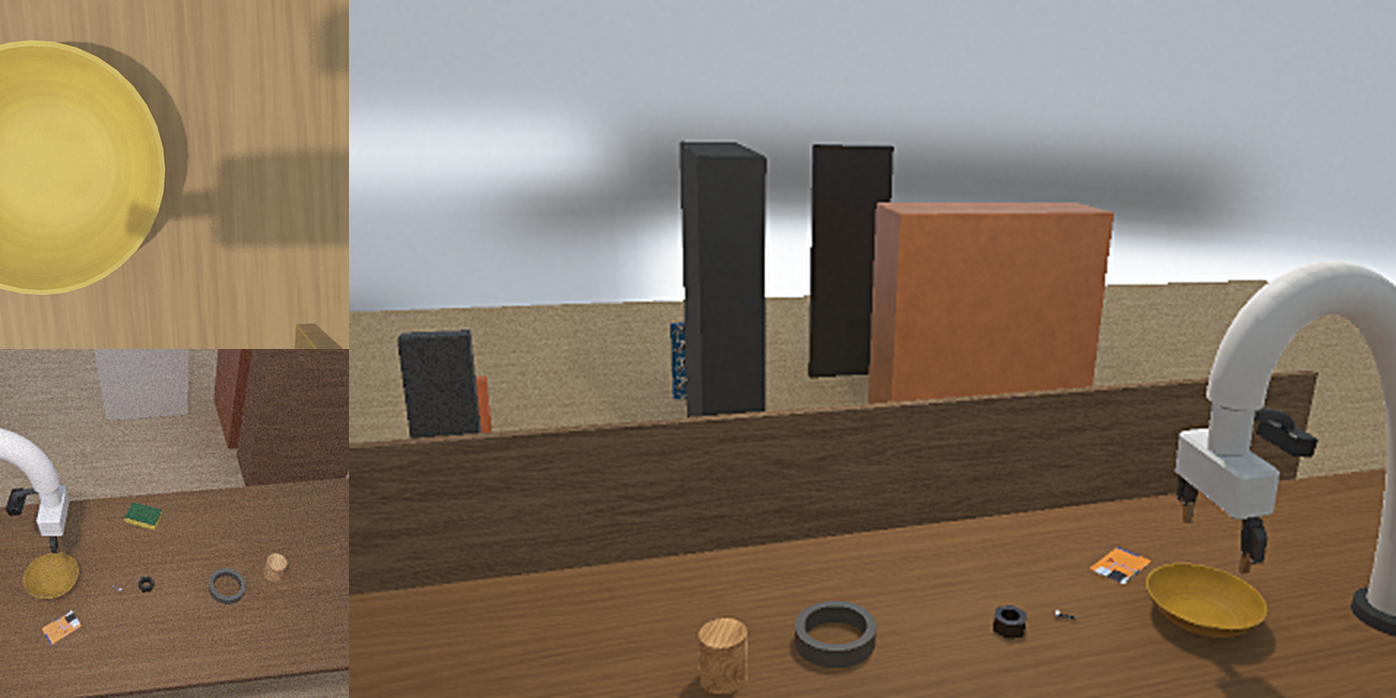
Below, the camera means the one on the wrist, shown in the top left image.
Project the fingertip-to-bowl vector onto the approach axis: how long is it? (in cm) -> Roughly 14.3 cm
What move in the plane at right angles to the fingers makes the tool tip face the bowl head-on? (in cm) -> Left: 5.9 cm, up: 3.4 cm
